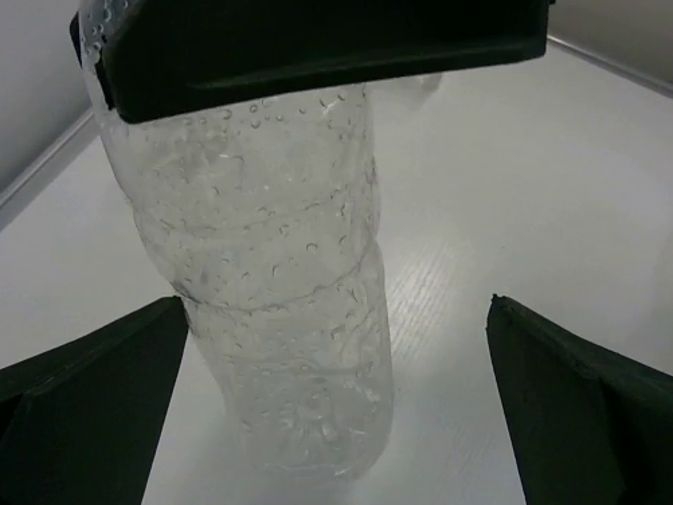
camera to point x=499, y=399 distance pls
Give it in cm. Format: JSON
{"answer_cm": 48.7}
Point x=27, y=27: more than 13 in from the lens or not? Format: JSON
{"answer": true}
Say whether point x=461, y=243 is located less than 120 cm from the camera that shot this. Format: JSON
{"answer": true}
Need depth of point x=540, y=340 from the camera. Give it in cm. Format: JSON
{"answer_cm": 10.6}
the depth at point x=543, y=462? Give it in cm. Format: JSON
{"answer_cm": 10.6}
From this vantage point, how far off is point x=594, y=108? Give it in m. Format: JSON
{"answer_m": 0.642}
